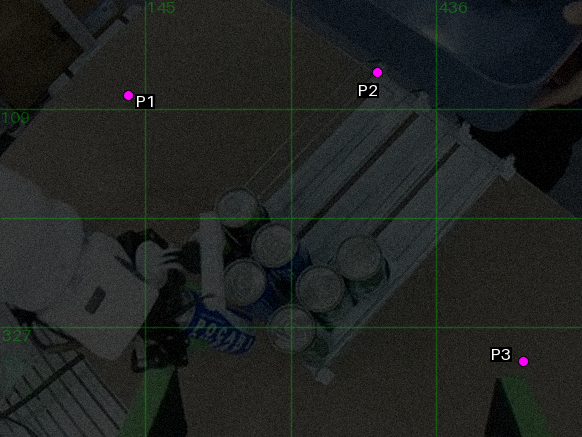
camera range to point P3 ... 661 mm
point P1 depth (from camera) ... 919 mm
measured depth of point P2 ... 817 mm
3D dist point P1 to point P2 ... 409 mm
